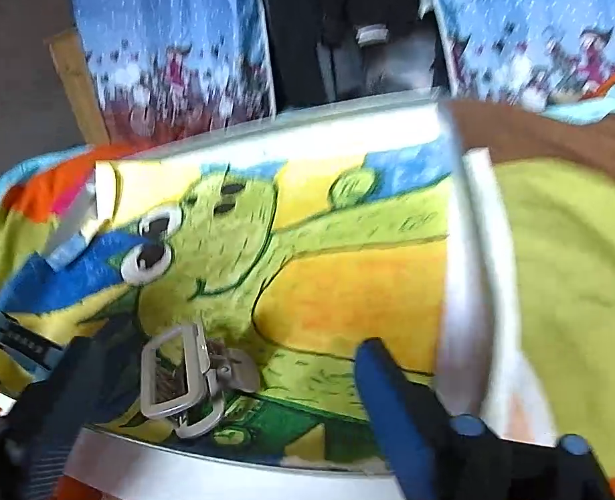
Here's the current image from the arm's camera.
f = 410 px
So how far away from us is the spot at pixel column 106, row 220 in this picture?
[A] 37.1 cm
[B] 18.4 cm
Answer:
A
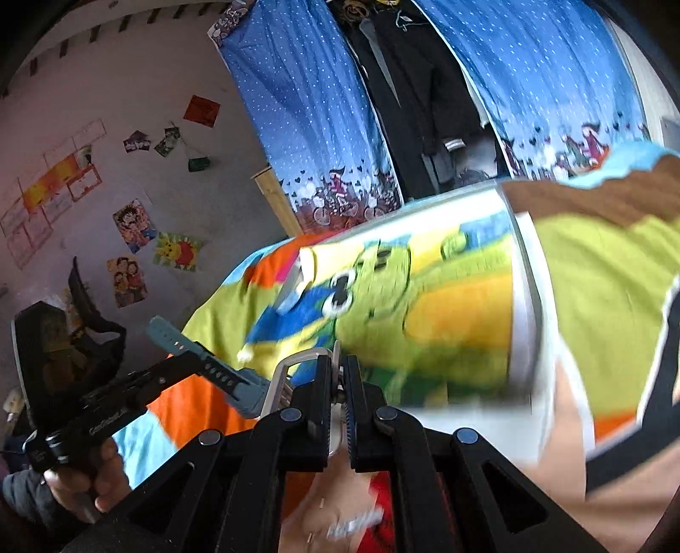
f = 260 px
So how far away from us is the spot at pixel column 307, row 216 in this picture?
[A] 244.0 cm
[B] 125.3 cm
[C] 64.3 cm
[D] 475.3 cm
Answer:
B
